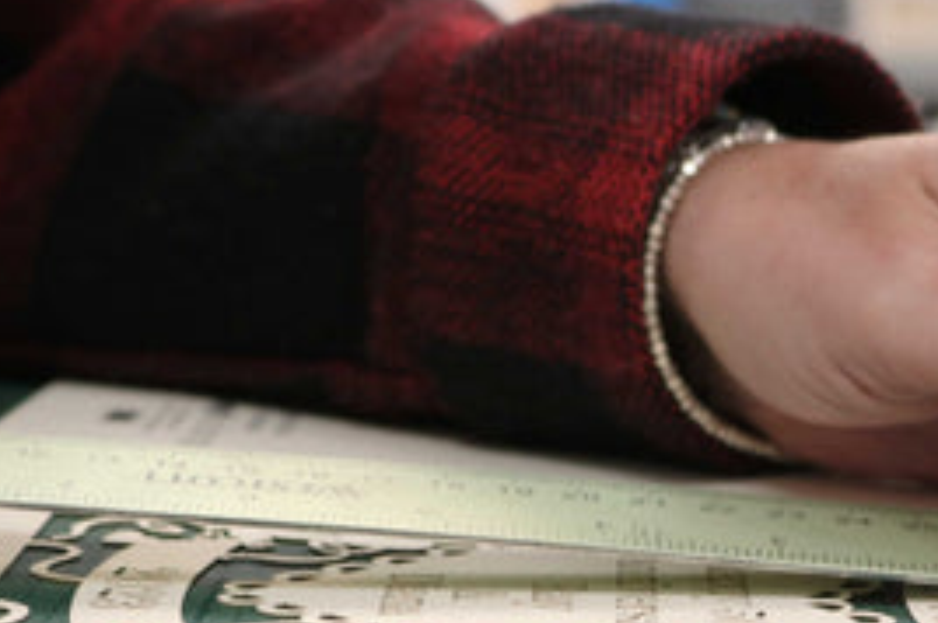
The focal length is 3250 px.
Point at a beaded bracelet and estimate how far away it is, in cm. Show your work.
Pixel: (652, 278)
Edges: (698, 425), (701, 131)
Size in pixels = √((701 - 698)² + (425 - 131)²) = 294 px
Physical size ≈ 5.0 cm
Distance from the camera = focal length · physical size / size in pixels = 3250 · 5.0 / 294 = 55.3 cm
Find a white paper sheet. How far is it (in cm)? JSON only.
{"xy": [432, 607], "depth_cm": 47.2}
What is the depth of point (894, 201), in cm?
52.3
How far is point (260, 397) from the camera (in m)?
0.607
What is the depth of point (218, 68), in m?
0.615
